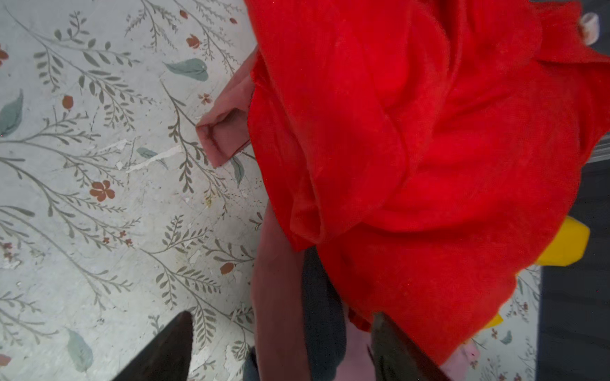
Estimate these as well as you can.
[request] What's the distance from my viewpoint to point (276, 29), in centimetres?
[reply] 10.7
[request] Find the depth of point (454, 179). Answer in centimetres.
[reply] 15.2
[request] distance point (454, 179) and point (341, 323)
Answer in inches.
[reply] 4.3
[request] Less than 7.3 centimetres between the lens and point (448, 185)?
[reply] no
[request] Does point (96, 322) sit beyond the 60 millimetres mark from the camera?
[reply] yes
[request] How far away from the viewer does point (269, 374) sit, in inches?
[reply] 5.2
